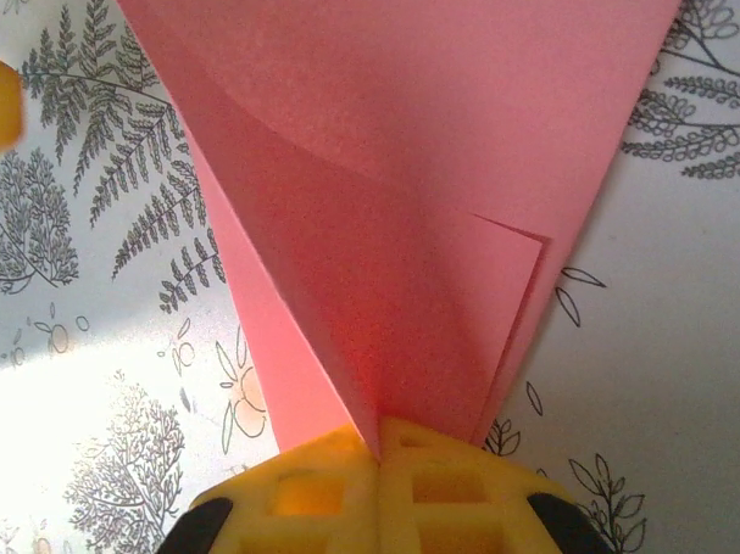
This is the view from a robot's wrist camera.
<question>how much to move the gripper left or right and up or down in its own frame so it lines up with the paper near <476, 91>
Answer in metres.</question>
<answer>right 0.017 / up 0.063</answer>
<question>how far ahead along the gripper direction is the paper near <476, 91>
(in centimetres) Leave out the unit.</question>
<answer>2.0</answer>
